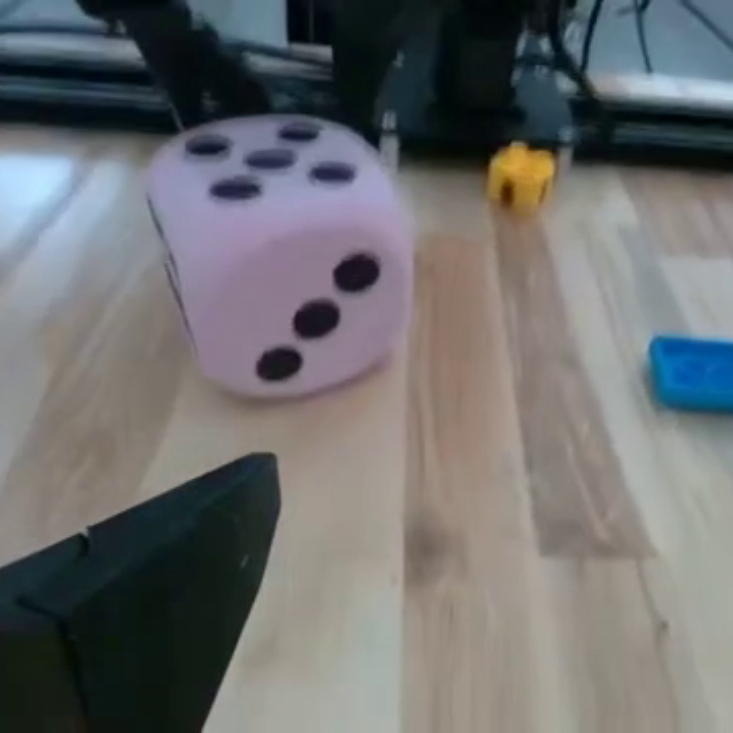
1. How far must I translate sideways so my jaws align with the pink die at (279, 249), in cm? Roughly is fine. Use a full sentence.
The side offset from the fingertips to the pink die at (279, 249) works out to 7 cm to the left.
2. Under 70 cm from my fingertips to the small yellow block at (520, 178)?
Yes.
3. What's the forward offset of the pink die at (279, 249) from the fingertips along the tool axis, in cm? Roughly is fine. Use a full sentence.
For the fingertips to be even with the pink die at (279, 249), the arm must advance 11 cm.
